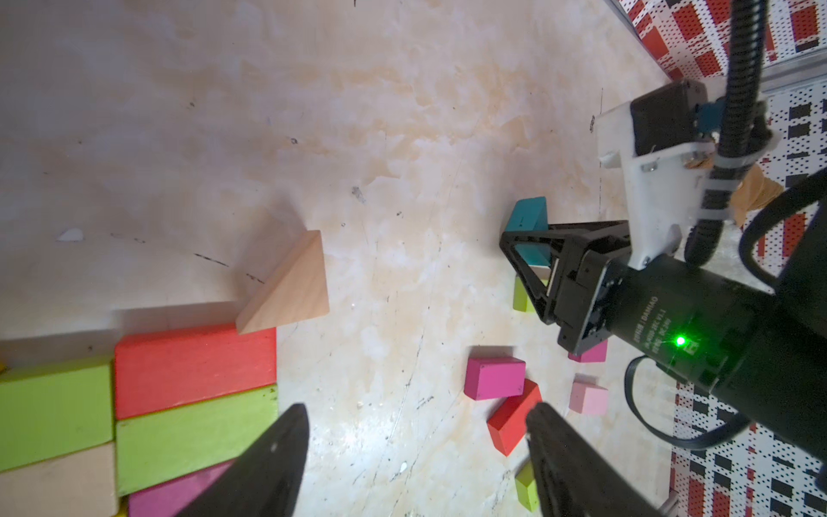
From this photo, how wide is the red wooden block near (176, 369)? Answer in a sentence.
Measured across, the red wooden block near (176, 369) comes to 3.1 cm.
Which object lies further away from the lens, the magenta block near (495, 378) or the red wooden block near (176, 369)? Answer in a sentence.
Of the magenta block near (495, 378) and the red wooden block near (176, 369), the one with the larger depth is the magenta block.
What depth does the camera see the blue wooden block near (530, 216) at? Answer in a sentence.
The blue wooden block near (530, 216) sits 25.5 cm from the camera.
